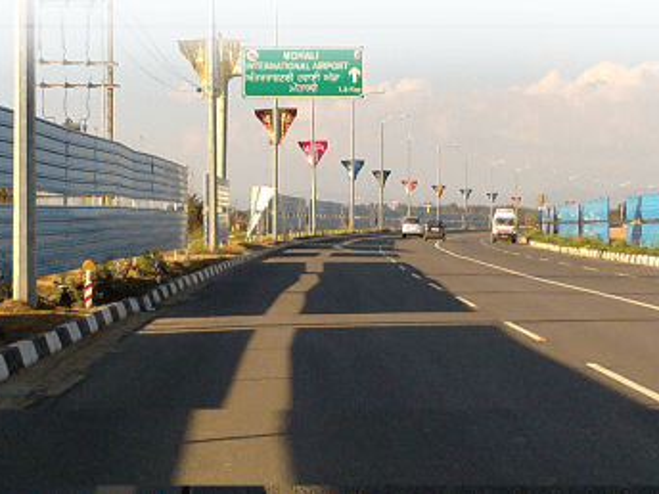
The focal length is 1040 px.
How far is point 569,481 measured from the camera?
6.20 metres

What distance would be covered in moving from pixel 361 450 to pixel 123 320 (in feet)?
36.2

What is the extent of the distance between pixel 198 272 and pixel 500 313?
1267 centimetres

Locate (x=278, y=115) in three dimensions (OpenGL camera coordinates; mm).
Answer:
(-2535, 6558, -51799)

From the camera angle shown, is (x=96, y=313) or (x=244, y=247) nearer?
(x=96, y=313)

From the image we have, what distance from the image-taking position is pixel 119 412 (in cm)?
865

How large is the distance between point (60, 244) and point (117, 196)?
22.5 feet

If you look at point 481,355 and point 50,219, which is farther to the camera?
point 50,219

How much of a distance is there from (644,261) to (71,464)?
124ft

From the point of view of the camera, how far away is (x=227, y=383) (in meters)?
10.2

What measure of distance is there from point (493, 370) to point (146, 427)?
14.4 ft

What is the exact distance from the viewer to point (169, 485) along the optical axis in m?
6.24

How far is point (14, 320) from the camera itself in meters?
14.9

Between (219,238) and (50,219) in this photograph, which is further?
(219,238)

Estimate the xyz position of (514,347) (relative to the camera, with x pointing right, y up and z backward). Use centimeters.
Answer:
(236, -128, -1316)

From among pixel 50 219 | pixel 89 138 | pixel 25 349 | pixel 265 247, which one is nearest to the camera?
pixel 25 349

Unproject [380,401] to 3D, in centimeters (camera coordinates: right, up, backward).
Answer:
(45, -135, -909)

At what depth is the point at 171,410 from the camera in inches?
343

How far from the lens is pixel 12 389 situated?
33.2 ft

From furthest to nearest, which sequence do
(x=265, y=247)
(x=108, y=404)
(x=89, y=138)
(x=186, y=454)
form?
(x=265, y=247) → (x=89, y=138) → (x=108, y=404) → (x=186, y=454)

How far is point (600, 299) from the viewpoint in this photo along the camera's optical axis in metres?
21.5

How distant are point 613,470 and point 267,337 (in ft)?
27.3

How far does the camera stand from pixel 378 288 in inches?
966
